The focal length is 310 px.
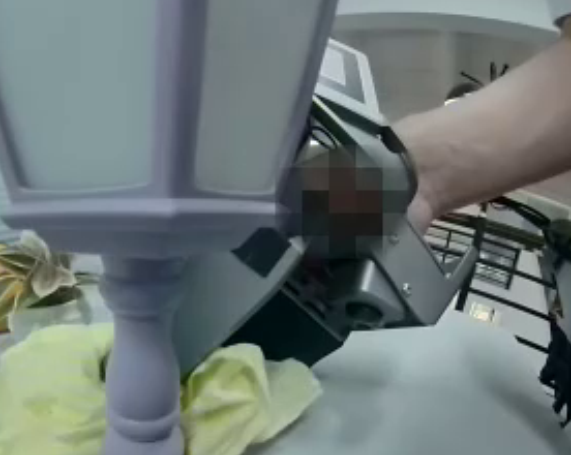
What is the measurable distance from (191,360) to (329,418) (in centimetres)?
11.7

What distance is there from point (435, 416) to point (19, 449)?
24.0cm

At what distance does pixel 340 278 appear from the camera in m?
0.155

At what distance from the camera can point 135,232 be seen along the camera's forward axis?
41mm

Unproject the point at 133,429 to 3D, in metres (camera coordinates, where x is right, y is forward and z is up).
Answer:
(-0.036, 0.061, -0.050)

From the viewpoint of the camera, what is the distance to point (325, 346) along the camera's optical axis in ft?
0.556

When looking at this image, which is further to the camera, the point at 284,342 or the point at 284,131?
the point at 284,342

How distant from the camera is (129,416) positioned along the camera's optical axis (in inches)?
2.32

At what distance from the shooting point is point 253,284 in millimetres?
101

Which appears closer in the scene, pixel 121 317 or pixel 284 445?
pixel 121 317

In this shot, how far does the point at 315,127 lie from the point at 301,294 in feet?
0.264

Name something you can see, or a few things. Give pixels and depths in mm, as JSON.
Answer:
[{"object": "lilac lantern-shaped lamp", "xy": [141, 131], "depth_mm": 37}]

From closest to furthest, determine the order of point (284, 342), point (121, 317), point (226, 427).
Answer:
point (121, 317) → point (226, 427) → point (284, 342)

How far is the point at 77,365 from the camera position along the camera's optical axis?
3.41 inches

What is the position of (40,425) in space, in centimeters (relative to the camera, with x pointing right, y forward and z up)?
(-7.6, 6.5, -6.1)

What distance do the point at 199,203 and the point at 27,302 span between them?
169mm

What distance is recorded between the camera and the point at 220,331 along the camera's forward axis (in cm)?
9.5

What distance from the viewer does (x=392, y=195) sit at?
13.1cm
